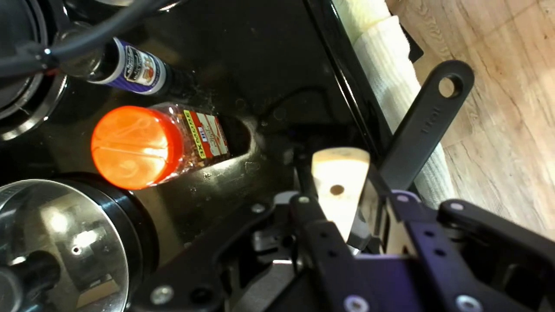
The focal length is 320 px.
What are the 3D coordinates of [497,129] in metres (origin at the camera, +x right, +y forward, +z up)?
(0.832, 1.215, 0.103)

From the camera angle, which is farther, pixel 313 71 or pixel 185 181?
pixel 185 181

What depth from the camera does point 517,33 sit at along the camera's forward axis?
1.178 m

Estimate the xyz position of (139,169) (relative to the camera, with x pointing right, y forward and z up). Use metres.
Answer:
(-0.092, 0.210, -0.009)

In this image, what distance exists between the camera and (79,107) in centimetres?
37.8

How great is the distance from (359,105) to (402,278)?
10.70 inches

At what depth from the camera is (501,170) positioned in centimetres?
123.0

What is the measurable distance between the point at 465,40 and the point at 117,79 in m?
1.294

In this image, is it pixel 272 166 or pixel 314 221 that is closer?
pixel 314 221

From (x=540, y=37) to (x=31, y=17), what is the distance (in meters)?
1.510

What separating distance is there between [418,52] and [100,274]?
3.936 ft

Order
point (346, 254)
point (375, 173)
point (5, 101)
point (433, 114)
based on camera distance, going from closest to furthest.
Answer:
point (346, 254) < point (375, 173) < point (433, 114) < point (5, 101)

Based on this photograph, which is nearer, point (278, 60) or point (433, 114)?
point (433, 114)

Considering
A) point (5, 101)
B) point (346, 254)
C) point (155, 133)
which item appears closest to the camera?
point (346, 254)

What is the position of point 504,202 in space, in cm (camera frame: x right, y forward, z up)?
(87.8, 124.1, -17.9)

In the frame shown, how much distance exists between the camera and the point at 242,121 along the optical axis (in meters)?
0.356

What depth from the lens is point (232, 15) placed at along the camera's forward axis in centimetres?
34.5

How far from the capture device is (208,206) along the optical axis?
371mm

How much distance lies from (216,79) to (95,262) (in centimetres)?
23.7

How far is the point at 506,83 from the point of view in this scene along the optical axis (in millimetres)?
1197

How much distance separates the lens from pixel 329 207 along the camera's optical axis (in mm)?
175

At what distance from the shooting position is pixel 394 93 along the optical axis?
1.335 ft

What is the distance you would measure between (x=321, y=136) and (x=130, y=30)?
0.796 feet
